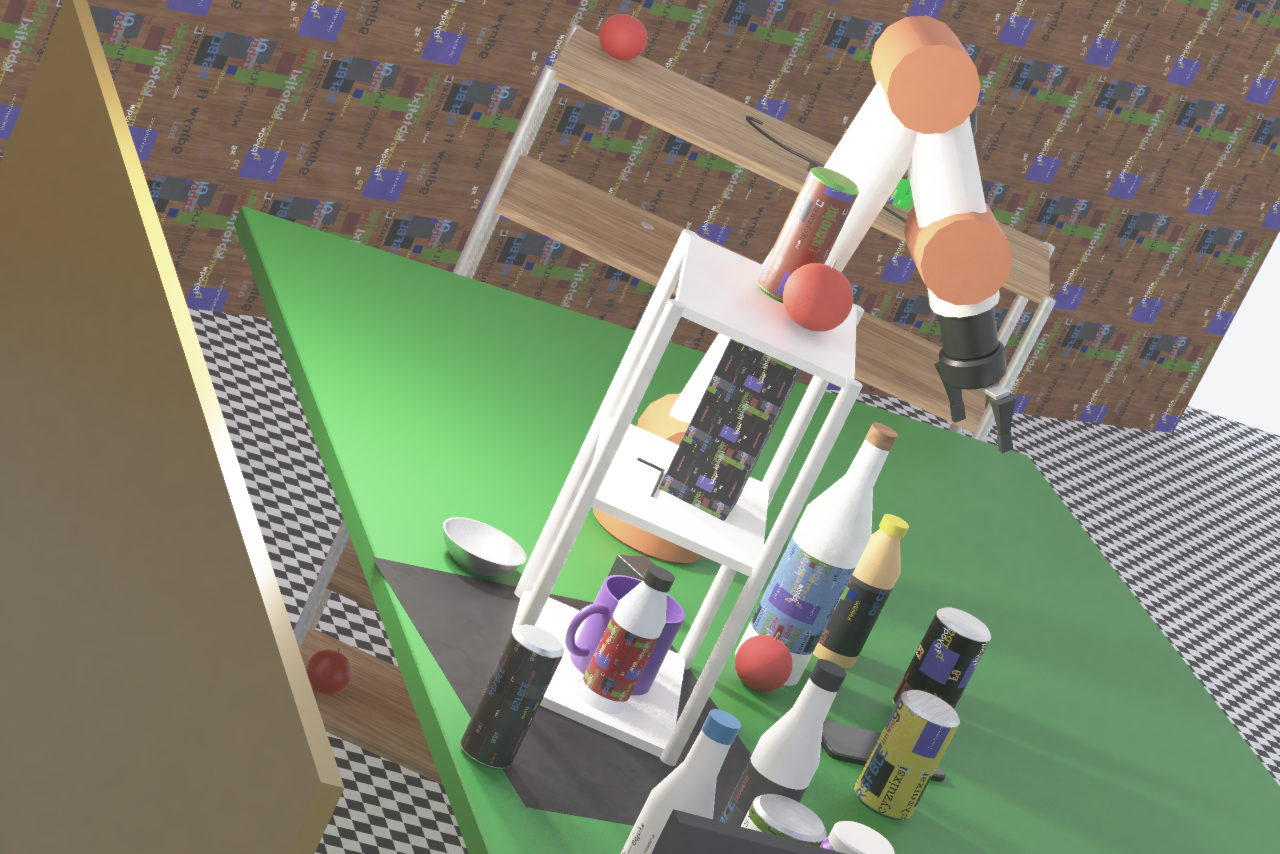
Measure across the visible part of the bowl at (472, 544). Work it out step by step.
True span ≈ 8.9 cm
Endpoints: (443, 530), (518, 567)
Apparent span = √((518 − 443)² + (567 − 530)²) = 84 px
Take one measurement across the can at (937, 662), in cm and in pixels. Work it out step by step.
True span ≈ 6.5 cm
Endpoints: (916, 651), (969, 679)
Apparent span = √((969 − 916)² + (679 − 651)²) = 60 px
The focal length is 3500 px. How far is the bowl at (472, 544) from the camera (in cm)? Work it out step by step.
Distance = focal length × true span / apparent span = 3500 × 8.9 / 84 = 370.8 cm
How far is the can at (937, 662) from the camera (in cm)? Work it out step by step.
Distance = focal length × true span / apparent span = 3500 × 6.5 / 60 = 379.2 cm
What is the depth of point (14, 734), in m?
3.54
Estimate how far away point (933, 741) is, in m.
3.55
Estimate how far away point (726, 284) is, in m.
3.45
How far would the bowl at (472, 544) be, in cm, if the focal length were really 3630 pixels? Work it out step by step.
Distance = focal length × true span / apparent span = 3630 × 8.9 / 84 = 384.6 cm
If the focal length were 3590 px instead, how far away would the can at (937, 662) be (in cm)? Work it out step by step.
Distance = focal length × true span / apparent span = 3590 × 6.5 / 60 = 388.9 cm
